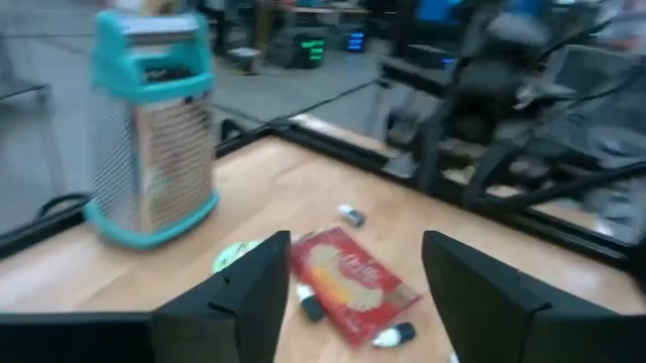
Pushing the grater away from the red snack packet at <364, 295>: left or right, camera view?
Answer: left
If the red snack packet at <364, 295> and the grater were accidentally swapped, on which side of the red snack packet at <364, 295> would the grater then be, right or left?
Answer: right
